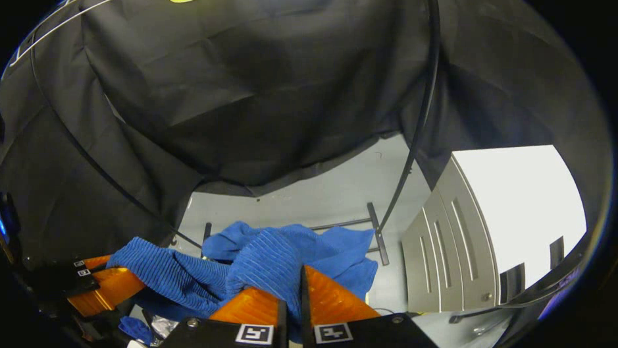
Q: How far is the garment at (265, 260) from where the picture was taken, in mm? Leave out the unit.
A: 114
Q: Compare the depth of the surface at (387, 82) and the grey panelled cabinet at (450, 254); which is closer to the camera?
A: grey panelled cabinet at (450, 254)
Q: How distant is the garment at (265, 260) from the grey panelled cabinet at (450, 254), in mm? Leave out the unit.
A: 514
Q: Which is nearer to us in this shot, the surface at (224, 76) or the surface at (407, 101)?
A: surface at (224, 76)
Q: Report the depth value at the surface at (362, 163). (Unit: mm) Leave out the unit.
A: 1191
